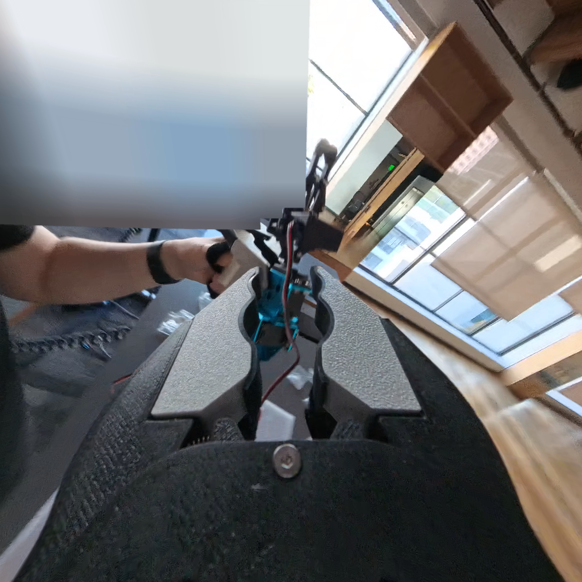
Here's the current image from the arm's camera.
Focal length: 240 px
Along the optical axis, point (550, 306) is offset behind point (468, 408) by 4.68 m.
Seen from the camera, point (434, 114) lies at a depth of 2.69 m.
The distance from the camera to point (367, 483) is 0.05 m.
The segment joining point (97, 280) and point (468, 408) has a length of 0.44 m.
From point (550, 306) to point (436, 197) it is 3.57 m.
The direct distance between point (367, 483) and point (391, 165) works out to 3.28 m.
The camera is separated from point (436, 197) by 3.53 m.
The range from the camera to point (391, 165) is 2.76 m.
